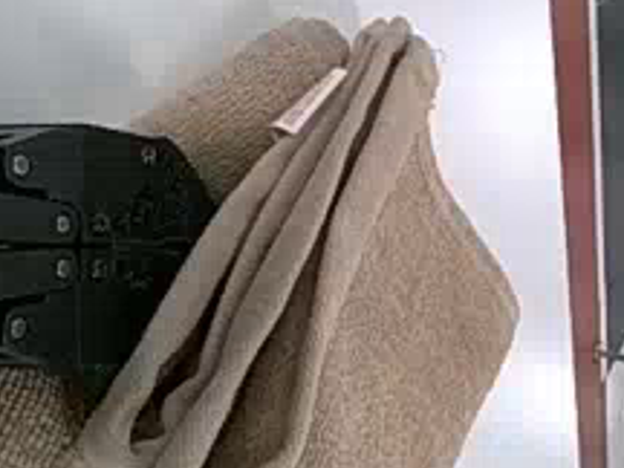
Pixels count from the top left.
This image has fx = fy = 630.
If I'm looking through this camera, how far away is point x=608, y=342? 120.0 inches.
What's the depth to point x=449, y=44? 12.4 inches.
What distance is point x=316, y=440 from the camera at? 9.0 inches.
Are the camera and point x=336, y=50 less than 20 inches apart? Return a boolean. True
